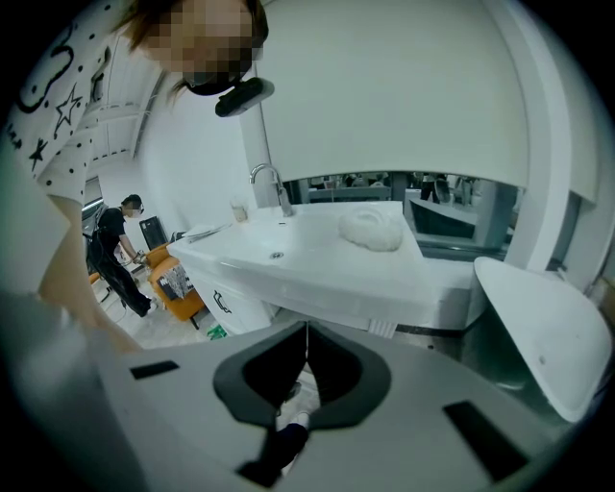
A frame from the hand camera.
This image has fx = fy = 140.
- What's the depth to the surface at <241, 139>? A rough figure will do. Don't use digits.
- Six hundred forty-eight millimetres.
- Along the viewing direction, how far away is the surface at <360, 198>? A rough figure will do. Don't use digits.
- One thousand two hundred eighteen millimetres.
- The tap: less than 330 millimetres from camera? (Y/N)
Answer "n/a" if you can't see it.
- N.
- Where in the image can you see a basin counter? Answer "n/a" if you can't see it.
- <328, 260>
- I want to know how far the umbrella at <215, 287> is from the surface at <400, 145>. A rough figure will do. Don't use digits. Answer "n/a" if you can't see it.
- n/a
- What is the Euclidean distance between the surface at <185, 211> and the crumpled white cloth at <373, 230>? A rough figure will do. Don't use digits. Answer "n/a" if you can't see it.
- One thousand eight hundred sixteen millimetres.
